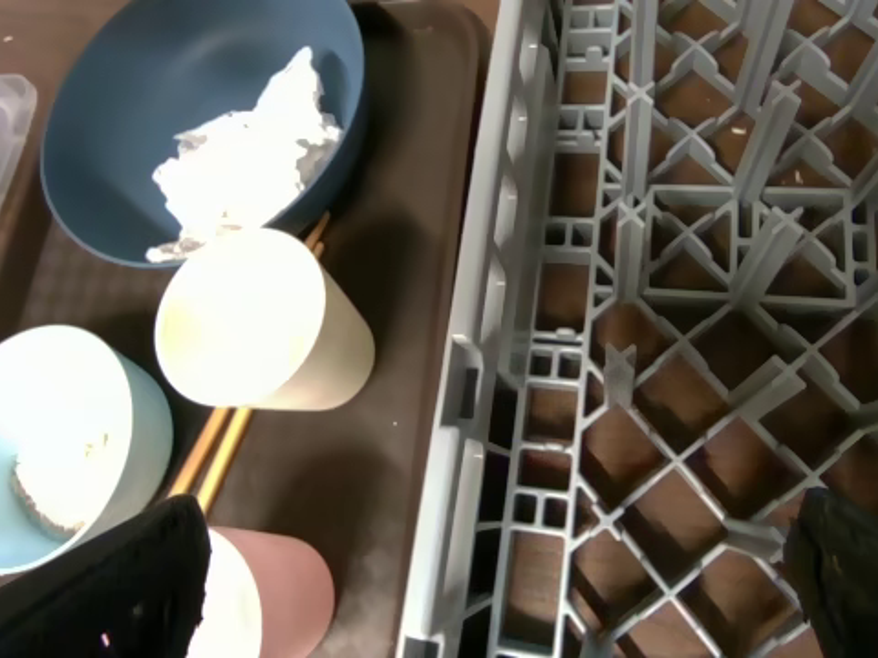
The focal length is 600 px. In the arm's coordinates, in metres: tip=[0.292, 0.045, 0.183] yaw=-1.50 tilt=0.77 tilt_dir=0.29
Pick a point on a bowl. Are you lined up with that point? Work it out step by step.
Bowl: at (19, 456)
Where the gripper would land if it went straight down: (573, 532)
Gap right in the image ≈ -0.301 m
Gap up in the image ≈ 0.034 m
Image right, in the arm's axes = (cos(yaw), sin(yaw)) = (cos(-1.50), sin(-1.50)) = (0.071, -0.997)
Image up, in the arm's axes = (-sin(yaw), cos(yaw)) = (0.997, 0.071)
Move = gap right × image right + gap up × image up = -0.301 × (0.071, -0.997) + 0.034 × (0.997, 0.071) = (0.013, 0.303) m
Target = tip + move = (0.292, 0.045) + (0.013, 0.303) = (0.305, 0.348) m
Distance to move = √(0.013² + 0.303²) = 0.303 m
Lined up (within 0.02 m)? 0.303 ≥ 0.02, so no
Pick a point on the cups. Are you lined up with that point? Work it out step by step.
Cups: at (256, 339)
Where the gripper would land if it went straight down: (573, 532)
Gap right in the image ≈ -0.118 m
Gap up in the image ≈ 0.073 m
Image right, in the arm's axes = (cos(yaw), sin(yaw)) = (cos(-1.50), sin(-1.50)) = (0.071, -0.997)
Image up, in the arm's axes = (-sin(yaw), cos(yaw)) = (0.997, 0.071)
Move = gap right × image right + gap up × image up = -0.118 × (0.071, -0.997) + 0.073 × (0.997, 0.071) = (0.064, 0.123) m
Target = tip + move = (0.292, 0.045) + (0.064, 0.123) = (0.356, 0.168) m
Distance to move = √(0.064² + 0.123²) = 0.139 m
Lined up (within 0.02 m)? 0.139 ≥ 0.02, so no
